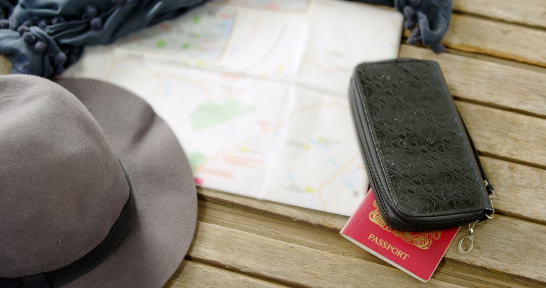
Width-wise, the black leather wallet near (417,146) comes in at 9.6 cm.
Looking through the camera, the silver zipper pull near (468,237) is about 62.7 cm away.
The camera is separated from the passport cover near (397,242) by 61.5 cm.
